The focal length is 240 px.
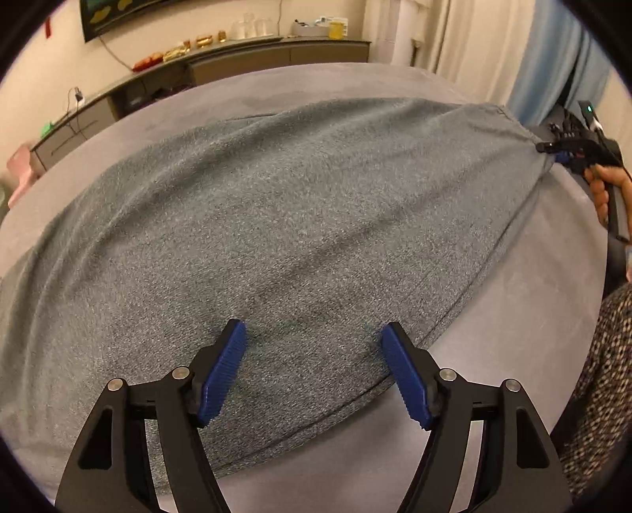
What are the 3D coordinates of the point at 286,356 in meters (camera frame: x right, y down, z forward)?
(-0.013, 0.047, 0.116)

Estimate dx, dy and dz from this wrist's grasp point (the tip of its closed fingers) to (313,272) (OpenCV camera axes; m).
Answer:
(0.000, -0.029, 0.009)

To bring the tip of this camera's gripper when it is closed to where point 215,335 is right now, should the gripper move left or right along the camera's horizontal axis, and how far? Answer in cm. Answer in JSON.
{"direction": "left", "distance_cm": 5.1}

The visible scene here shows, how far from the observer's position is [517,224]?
176 mm

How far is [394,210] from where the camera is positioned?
16.7 cm

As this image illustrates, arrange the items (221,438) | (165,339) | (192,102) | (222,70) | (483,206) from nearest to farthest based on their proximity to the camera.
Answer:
(221,438)
(165,339)
(483,206)
(192,102)
(222,70)

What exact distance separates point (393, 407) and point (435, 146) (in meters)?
0.25

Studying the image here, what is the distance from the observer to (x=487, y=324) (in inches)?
5.12

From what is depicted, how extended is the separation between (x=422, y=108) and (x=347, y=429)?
13.84 inches

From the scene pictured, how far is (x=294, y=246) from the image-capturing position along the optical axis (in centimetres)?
14.7

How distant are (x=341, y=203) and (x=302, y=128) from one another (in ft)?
0.33

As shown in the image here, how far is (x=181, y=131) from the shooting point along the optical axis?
249 mm

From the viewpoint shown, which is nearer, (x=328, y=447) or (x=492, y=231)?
(x=328, y=447)

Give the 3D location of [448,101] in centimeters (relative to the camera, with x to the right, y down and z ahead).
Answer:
(27.0, -32.0, 35.2)

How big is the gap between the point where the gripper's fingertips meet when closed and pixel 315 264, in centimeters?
3.6

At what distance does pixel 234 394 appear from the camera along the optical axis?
0.10 meters

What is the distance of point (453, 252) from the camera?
15.3 cm

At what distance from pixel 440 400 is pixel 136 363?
15.1 cm

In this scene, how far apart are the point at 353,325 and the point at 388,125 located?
21.5 cm

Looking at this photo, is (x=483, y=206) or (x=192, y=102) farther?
(x=192, y=102)

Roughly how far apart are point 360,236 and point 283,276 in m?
0.06

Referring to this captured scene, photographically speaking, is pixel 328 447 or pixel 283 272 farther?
pixel 283 272

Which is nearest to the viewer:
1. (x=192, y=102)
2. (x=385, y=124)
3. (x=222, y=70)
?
(x=385, y=124)

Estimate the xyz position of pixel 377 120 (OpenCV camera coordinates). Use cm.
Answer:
(6.9, -15.2, 22.5)

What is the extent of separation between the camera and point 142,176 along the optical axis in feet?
0.59

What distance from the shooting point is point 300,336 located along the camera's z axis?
0.401 feet

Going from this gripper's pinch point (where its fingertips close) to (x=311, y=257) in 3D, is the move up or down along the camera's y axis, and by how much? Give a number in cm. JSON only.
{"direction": "up", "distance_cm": 3.8}
